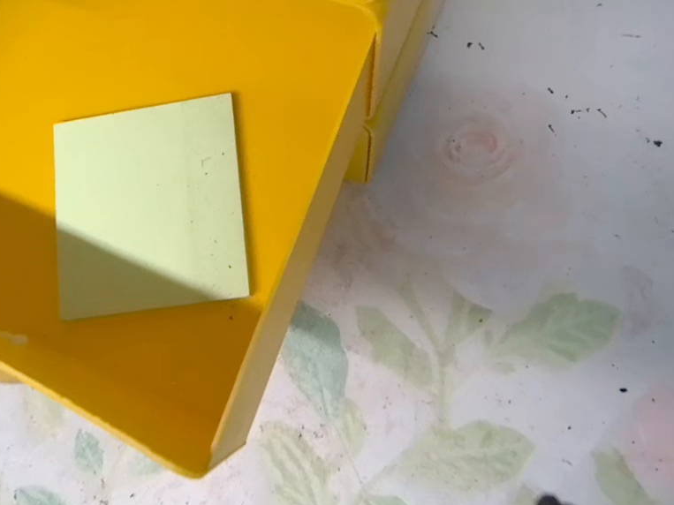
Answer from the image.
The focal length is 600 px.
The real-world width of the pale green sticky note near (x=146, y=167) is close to 8 centimetres.
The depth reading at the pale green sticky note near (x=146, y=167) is 24 centimetres.
